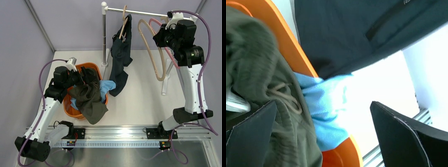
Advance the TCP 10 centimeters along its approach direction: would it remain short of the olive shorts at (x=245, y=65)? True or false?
False
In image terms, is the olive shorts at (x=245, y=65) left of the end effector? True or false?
True
